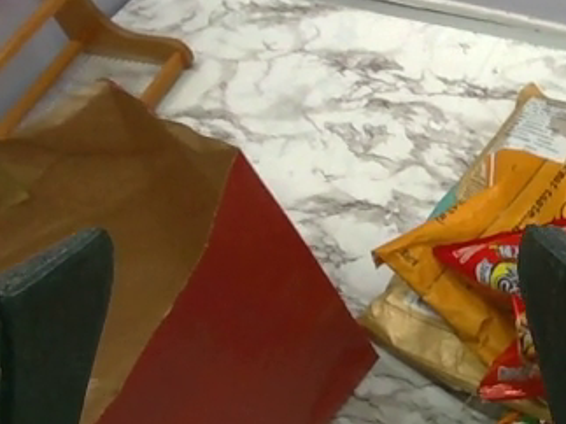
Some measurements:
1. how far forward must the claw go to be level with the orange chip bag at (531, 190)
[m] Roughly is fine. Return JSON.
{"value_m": 0.21}
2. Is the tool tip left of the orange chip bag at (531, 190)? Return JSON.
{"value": true}
